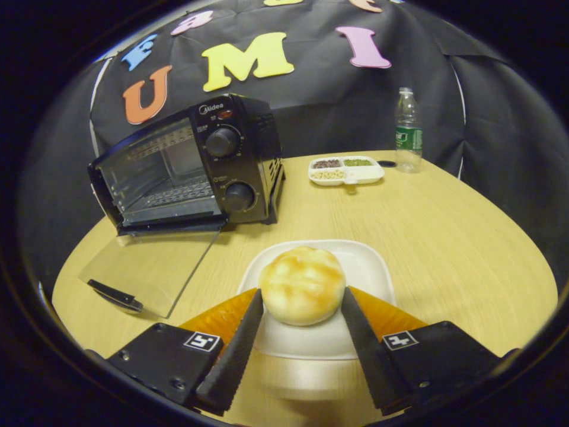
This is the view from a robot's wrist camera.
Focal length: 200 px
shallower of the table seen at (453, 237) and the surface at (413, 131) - the table seen at (453, 237)
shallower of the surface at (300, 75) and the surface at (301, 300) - the surface at (301, 300)
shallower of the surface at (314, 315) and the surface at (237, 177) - the surface at (314, 315)
